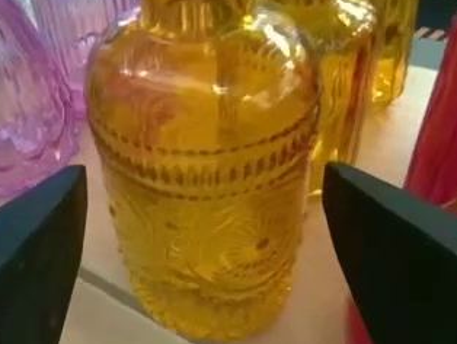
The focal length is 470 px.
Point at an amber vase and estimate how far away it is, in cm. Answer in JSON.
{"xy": [203, 88], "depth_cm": 10.5}
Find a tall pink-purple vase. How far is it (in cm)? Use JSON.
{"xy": [2, 130], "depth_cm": 20.2}
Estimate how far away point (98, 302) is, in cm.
33.0
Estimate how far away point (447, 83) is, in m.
0.15
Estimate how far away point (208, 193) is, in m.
0.12
